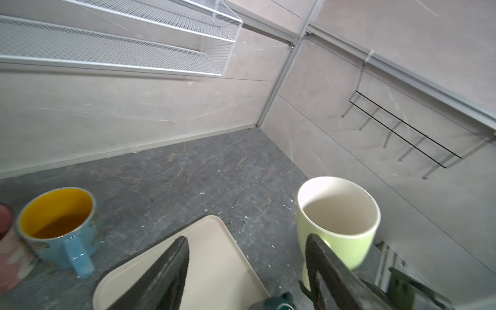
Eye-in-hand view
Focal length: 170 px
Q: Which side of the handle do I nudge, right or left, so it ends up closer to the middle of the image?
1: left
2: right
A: 1
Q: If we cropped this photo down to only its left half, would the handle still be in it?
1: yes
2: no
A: 1
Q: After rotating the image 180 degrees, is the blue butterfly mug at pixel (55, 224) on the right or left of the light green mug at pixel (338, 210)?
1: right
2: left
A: 1
